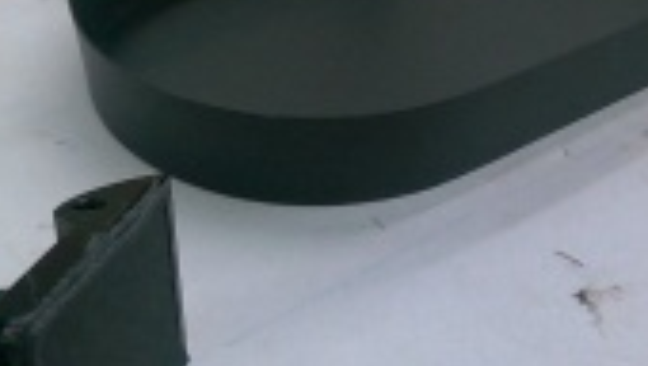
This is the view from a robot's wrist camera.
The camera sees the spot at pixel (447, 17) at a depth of 12.0 inches.
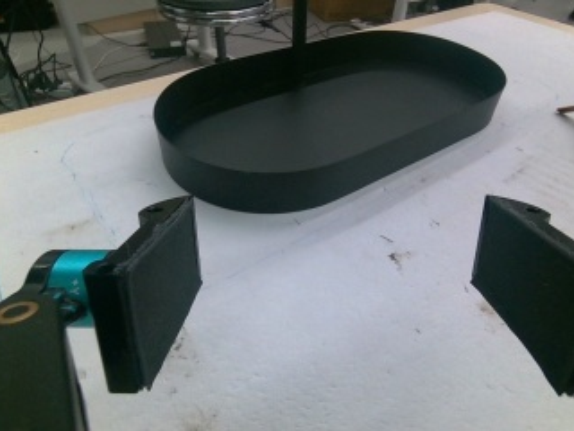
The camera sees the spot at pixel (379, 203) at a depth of 9.4 inches.
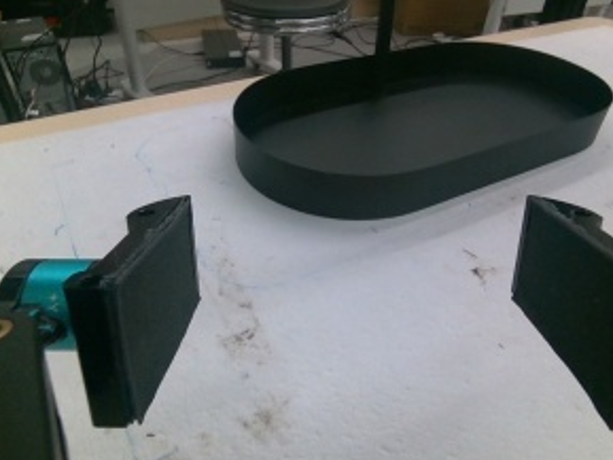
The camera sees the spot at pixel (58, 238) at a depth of 9.6 inches.
